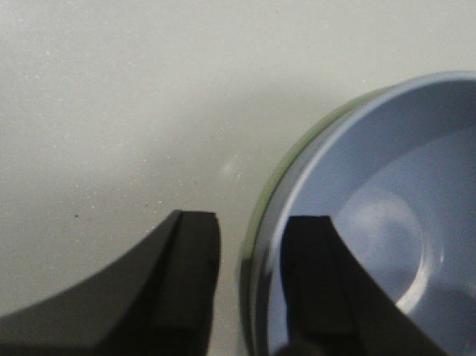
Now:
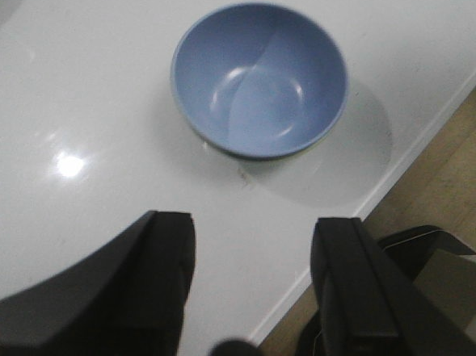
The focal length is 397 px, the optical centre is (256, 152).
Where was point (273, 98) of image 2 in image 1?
[388, 241]
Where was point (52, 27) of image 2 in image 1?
out of view
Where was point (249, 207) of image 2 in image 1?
out of view
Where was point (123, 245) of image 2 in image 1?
on the gripper
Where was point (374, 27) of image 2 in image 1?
out of view
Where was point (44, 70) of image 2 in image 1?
out of view
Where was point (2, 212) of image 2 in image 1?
out of view
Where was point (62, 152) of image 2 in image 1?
out of view
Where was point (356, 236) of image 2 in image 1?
on the gripper
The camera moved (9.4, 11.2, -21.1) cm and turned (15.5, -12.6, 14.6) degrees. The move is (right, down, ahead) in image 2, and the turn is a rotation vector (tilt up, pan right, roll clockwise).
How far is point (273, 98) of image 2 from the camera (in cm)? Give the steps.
Same point in image 1: (388, 241)
Lens distortion: small
Corrected for the turn = (388, 241) rotated by (-15.5, 12.6, -14.6) degrees = (553, 323)
Shift in x = 553 - 273 = 280 px
Pixels from centre = 553 - 256 = 297 px
Depth = (focal length · move right - pixels from centre · move ahead) / shift = (397 · 9.4 - 297 · (-21.1)) / 280 = (3731.8 - (-6266.7)) / 280 = 9998.5 / 280 = 35.7 cm
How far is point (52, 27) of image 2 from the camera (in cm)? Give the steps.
Same point in image 1: out of view, so can't triangulate
Estimated depth ≈ 40.1 cm
